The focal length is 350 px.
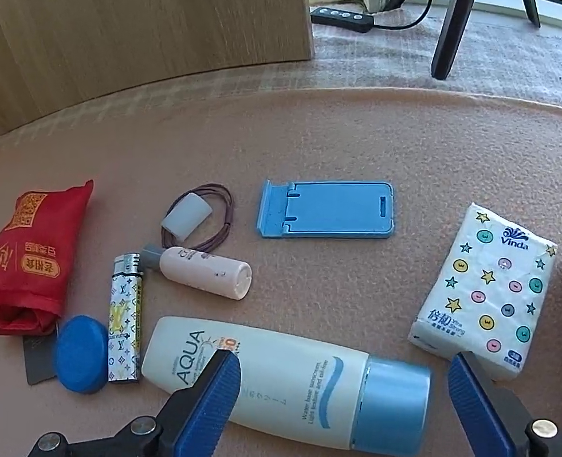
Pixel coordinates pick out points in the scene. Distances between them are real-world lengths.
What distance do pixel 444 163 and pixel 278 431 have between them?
182 mm

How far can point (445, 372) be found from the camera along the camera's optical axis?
0.480 feet

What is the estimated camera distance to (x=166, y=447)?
0.066 meters

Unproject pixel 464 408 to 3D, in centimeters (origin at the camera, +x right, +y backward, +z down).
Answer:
(5.2, -8.2, 5.2)

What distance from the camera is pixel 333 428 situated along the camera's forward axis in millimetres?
125

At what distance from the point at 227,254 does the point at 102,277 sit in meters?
0.098

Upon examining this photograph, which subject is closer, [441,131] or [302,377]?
[302,377]

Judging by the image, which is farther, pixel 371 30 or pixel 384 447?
pixel 371 30

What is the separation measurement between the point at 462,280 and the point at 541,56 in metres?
0.285

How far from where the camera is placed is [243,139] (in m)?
0.255

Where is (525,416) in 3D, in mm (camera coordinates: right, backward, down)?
(59, -63, 46)

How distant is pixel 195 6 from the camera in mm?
269

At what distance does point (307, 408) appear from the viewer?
13.0cm

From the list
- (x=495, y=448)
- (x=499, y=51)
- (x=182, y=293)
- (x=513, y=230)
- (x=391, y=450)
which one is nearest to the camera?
(x=495, y=448)

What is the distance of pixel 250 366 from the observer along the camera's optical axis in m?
0.146

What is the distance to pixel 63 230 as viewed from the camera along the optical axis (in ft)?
0.742

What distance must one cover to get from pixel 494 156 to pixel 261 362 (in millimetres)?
192

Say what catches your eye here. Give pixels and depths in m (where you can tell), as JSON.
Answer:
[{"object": "blue phone stand", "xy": [327, 209], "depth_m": 0.202}, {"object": "red folded bag", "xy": [33, 258]}, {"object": "patterned lighter", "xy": [125, 318], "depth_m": 0.193}, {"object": "tissue pack", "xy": [487, 298], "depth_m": 0.133}, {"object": "blue round tin", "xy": [82, 354], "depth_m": 0.186}, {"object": "small pink bottle", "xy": [204, 270], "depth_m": 0.189}]
